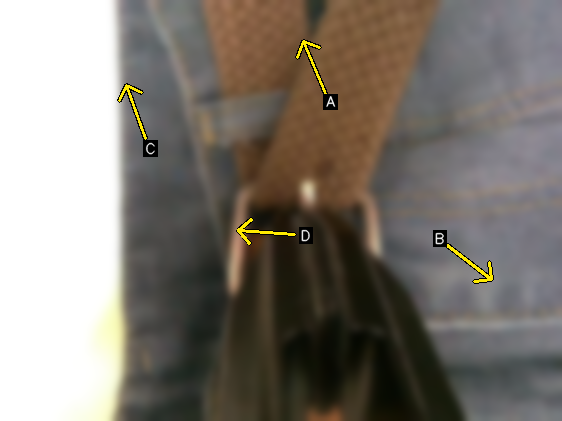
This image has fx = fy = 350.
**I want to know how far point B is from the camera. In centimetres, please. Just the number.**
10.0

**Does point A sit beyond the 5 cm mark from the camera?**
Yes

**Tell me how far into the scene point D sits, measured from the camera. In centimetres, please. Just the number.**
9.4

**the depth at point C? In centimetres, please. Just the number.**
13.0

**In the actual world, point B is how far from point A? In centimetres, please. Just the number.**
9.2

